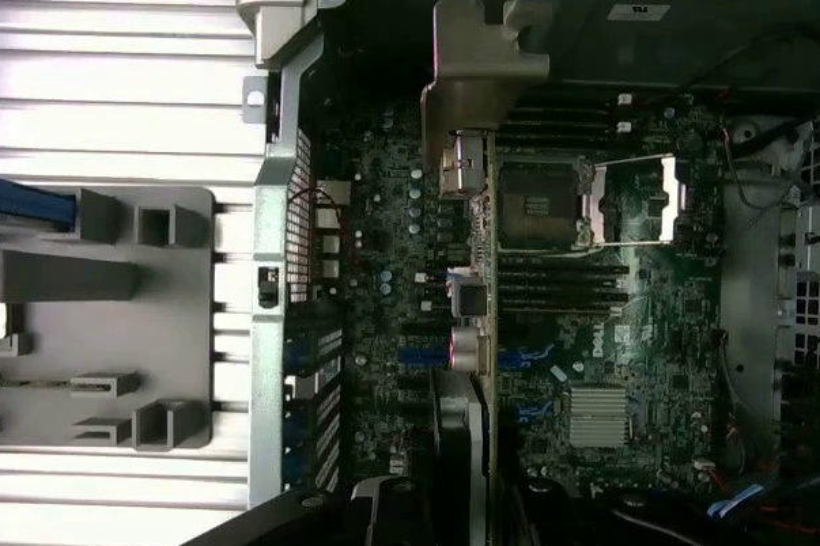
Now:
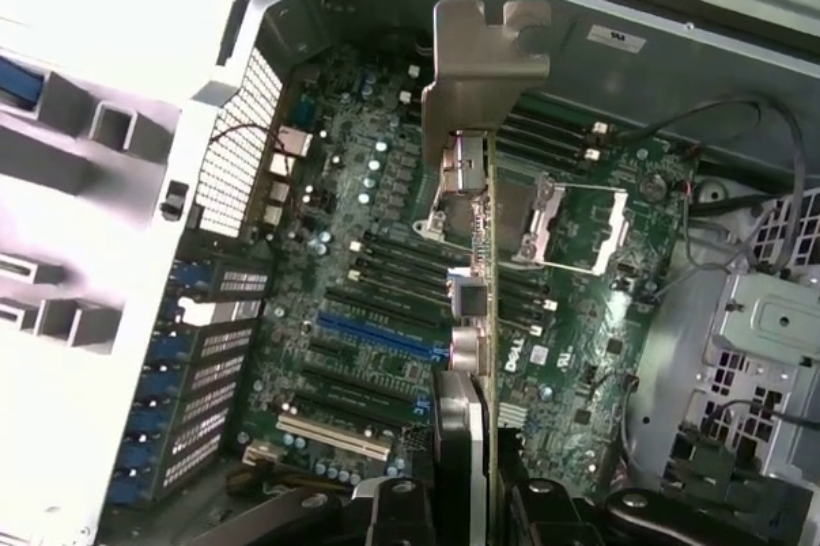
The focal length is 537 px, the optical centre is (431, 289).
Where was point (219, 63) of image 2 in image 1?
[268, 139]
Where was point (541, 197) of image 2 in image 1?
[584, 181]
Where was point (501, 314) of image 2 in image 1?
[573, 304]
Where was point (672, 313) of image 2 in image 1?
[737, 258]
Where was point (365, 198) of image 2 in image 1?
[415, 229]
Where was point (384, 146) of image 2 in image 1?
[419, 172]
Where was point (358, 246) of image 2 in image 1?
[423, 277]
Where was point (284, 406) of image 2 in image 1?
[392, 450]
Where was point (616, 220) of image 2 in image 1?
[671, 185]
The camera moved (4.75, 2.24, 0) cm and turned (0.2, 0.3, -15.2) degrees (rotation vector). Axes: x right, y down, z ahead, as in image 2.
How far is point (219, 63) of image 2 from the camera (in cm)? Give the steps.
Same point in image 1: (268, 139)
Lens distortion: small
Without the rotation = (268, 139) rotated by (-0.2, -0.3, 15.2) degrees = (310, 103)
Parallax in x = 310 - 219 = 91 px
Pixels from centre = 310 - 431 = -121 px
Depth = (focal length * move right - pixels from centre * move ahead) / parallax = (537 * 4.75 - (-121) * 0) / 91 = (2550.75 - 0) / 91 = 2550.75 / 91 = 28.0 cm
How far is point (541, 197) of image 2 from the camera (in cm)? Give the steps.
Same point in image 1: (584, 181)
Lens distortion: small
Without the rotation = (584, 181) rotated by (-0.2, -0.3, 15.2) degrees = (604, 227)
Parallax in x = 604 - 541 = 63 px
Pixels from centre = 604 - 431 = 173 px
Depth = (focal length * move right - pixels from centre * move ahead) / parallax = (537 * 4.75 - 173 * 0) / 63 = (2550.75 - 0) / 63 = 2550.75 / 63 = 40.5 cm
